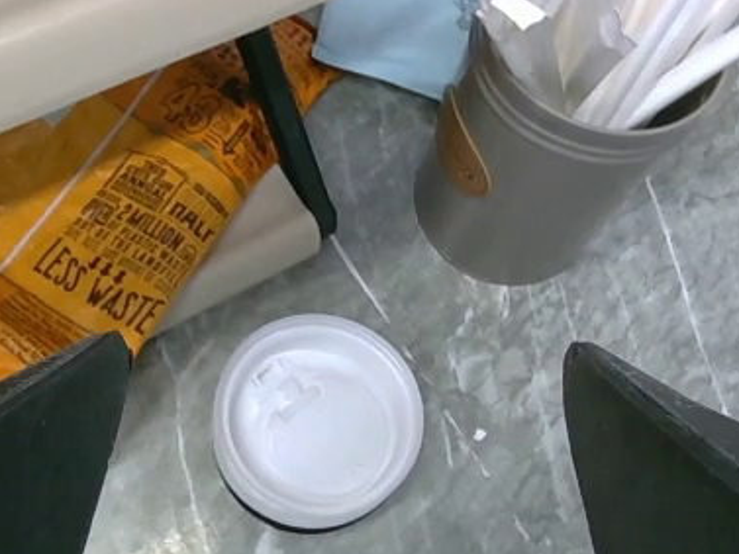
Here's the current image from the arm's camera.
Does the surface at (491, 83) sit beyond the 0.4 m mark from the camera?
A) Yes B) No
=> B) No
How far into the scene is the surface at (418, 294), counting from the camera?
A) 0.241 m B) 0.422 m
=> B) 0.422 m
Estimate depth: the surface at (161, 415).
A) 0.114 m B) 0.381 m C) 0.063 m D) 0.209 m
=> B) 0.381 m
